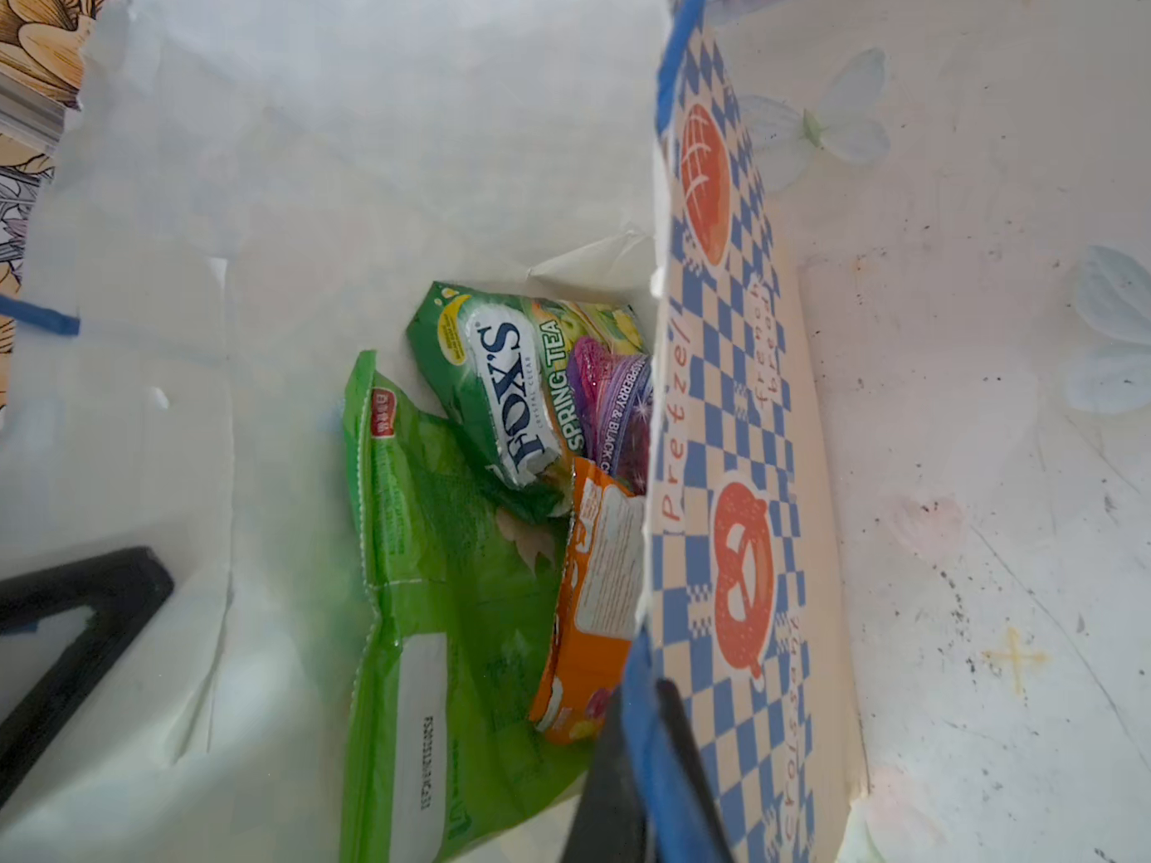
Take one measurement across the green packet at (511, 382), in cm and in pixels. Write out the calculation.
Actual size ≈ 8.4 cm
Endpoints: (407, 335), (576, 412)
Apparent size = √((576 - 407)² + (412 - 335)²) = 186 px
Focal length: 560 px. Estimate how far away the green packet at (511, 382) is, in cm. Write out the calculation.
Depth = focal length × actual size / apparent size = 560 × 8.4 / 186 = 25.3 cm
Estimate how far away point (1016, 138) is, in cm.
32.4
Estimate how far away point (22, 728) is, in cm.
13.0
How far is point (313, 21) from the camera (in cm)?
17.3
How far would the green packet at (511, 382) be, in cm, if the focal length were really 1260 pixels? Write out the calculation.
Depth = focal length × actual size / apparent size = 1260 × 8.4 / 186 = 56.9 cm
